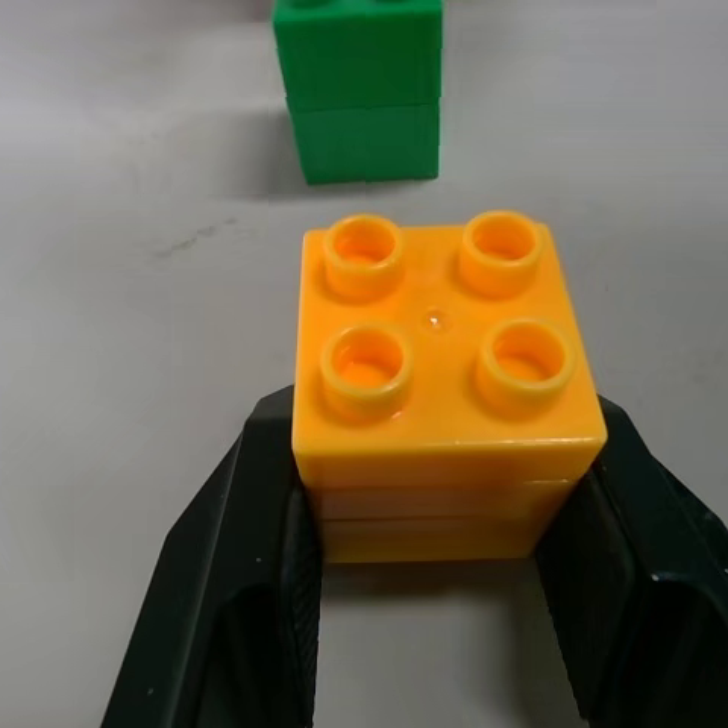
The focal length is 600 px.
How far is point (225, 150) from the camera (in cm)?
14.7
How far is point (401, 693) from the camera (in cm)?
7.7
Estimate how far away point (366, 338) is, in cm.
6.8
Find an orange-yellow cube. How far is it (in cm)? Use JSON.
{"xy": [445, 378], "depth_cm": 6.8}
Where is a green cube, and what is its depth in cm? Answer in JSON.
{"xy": [357, 53], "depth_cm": 10.7}
